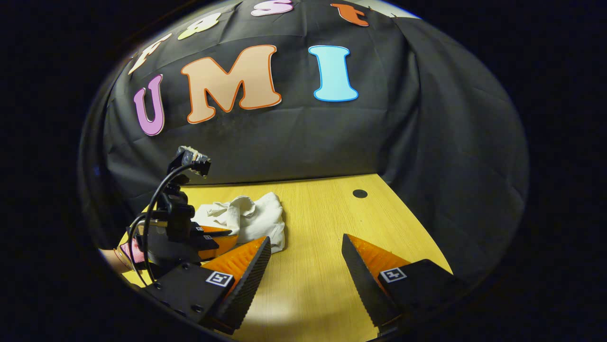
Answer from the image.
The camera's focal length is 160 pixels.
* **depth reading for point (196, 89):** 14.7 in
* **farther target (point (411, 185), point (329, 244)):** point (411, 185)
* **farther of point (243, 80) and point (420, 118):** point (420, 118)
* **point (280, 125) camera range:** 20.1 in
* **depth reading for point (307, 137):** 21.4 in
* **distance between point (243, 80) and point (411, 185):** 37.1 in
